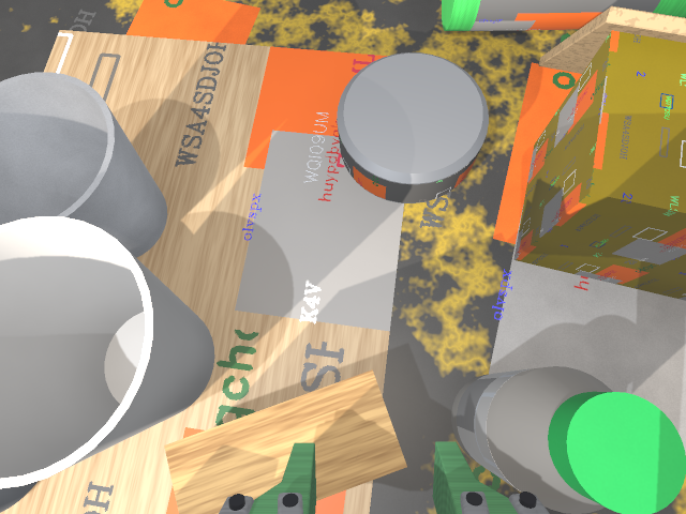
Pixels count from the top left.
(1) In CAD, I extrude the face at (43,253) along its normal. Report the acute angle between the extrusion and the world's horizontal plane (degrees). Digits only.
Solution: 7
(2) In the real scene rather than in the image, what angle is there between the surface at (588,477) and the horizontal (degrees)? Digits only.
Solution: 0
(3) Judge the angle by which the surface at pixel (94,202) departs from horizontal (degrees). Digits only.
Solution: 82
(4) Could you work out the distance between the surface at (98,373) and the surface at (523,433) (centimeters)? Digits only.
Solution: 21.5
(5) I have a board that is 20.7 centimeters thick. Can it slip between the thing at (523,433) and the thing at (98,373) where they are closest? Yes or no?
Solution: no
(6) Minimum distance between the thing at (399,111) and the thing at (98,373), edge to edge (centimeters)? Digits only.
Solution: 11.7
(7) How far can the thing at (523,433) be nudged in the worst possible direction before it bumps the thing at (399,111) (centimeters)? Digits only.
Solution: 10.3
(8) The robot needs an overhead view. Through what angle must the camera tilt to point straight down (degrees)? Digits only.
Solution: 17
